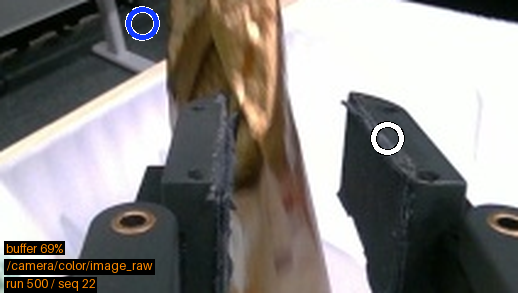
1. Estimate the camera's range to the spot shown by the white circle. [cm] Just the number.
9.0
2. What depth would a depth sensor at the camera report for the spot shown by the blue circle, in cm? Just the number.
205.2
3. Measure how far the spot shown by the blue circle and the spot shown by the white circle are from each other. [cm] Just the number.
207.7
